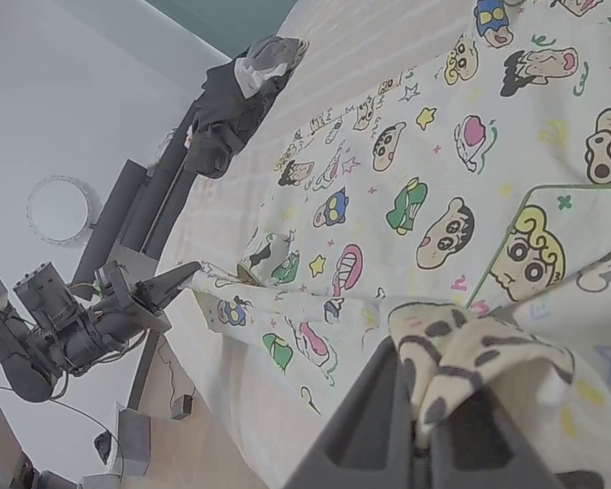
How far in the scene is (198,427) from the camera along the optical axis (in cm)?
163.4

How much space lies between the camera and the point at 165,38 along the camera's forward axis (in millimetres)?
2420

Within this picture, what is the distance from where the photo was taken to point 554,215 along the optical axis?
0.477ft

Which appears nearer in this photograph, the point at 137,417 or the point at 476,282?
the point at 476,282

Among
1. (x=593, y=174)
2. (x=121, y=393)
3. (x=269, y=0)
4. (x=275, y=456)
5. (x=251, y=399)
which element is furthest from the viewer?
(x=121, y=393)

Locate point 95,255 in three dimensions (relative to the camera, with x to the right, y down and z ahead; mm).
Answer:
(-1427, 130, 2375)

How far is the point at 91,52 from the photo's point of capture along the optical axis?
2279mm

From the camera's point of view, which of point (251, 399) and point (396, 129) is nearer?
point (396, 129)

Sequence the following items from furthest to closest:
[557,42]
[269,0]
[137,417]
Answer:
[137,417]
[269,0]
[557,42]

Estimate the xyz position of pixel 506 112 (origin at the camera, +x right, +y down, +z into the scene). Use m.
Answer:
(0.128, -0.082, 0.191)

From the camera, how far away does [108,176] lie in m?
2.58

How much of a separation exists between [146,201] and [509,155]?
2641 mm

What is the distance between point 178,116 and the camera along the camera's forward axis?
2.65 metres

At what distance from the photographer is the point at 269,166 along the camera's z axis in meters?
0.64

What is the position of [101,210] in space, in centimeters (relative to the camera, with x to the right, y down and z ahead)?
(-153.0, -18.2, 259.9)

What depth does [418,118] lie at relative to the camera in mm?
296

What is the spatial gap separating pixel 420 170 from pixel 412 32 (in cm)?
23.7

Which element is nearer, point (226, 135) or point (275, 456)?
point (275, 456)

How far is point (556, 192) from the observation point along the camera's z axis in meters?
0.15

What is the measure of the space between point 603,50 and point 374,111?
26.1 cm

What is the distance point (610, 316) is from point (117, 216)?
2.74 m

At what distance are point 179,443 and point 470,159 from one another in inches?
81.07

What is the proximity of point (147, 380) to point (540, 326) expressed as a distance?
3027 millimetres
